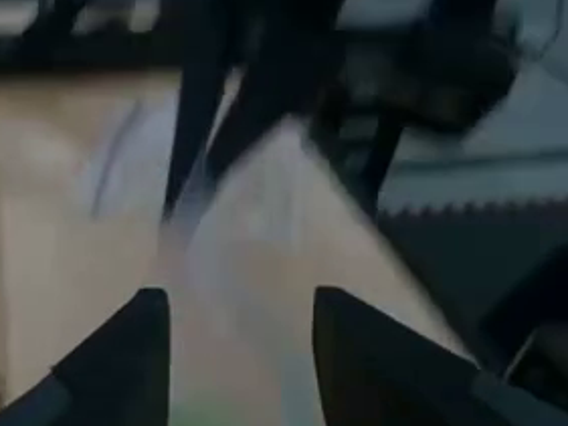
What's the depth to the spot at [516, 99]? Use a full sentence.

Relative to the camera, the spot at [516, 99] sits at a depth of 98.4 inches.

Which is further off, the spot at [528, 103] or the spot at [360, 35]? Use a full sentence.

Measured from the camera, the farther of the spot at [528, 103] and the spot at [360, 35] is the spot at [528, 103].

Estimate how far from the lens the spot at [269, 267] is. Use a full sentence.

In this image, the depth of the spot at [269, 267] is roughly 16.5 inches.

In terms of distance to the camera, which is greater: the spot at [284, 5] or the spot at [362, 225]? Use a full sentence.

Between the spot at [284, 5] and the spot at [362, 225], the one lying at greater depth is the spot at [362, 225].

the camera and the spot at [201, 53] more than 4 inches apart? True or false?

True.

